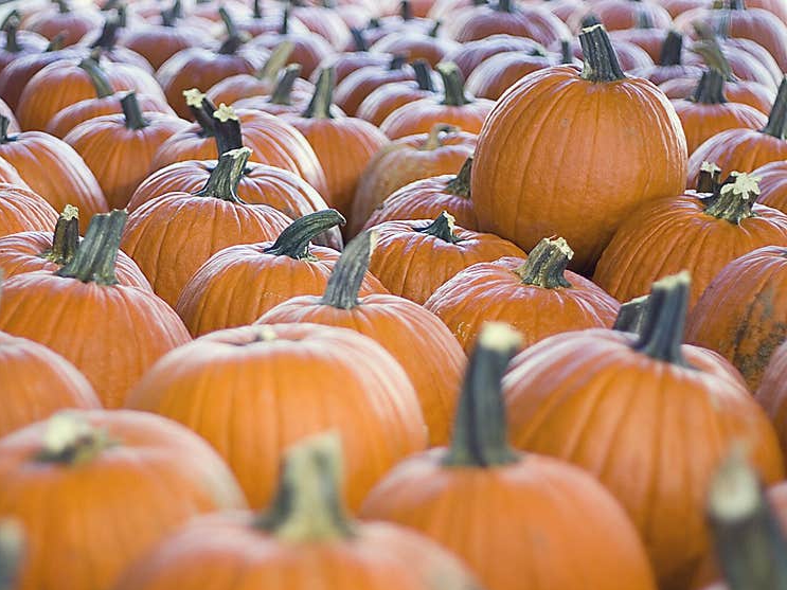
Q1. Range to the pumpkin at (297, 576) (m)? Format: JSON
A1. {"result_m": 1.25}

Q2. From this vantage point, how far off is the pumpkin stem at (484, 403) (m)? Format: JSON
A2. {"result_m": 1.43}

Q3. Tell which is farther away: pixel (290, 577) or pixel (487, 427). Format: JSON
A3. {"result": "pixel (487, 427)"}

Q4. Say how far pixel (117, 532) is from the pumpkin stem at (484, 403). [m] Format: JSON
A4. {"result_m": 0.30}

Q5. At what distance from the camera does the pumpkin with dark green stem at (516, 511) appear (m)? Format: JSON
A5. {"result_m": 1.42}

